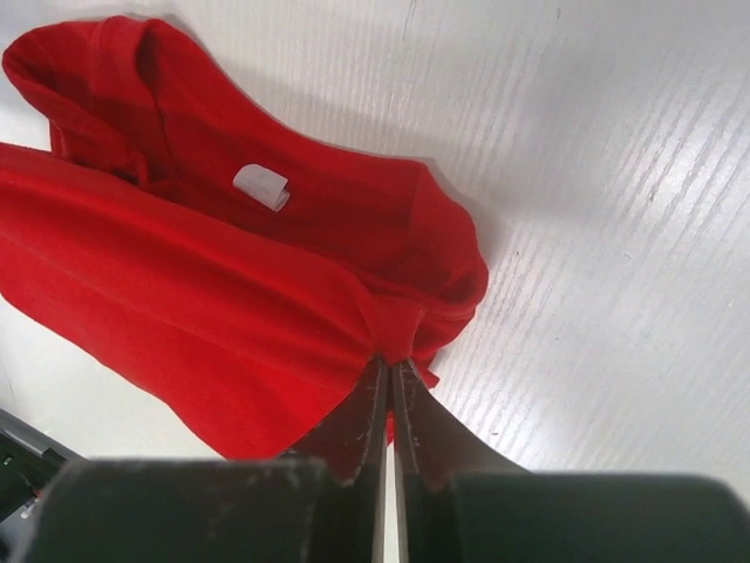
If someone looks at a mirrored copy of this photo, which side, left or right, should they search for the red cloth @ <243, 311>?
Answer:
right
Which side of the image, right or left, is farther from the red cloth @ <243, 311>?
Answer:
right
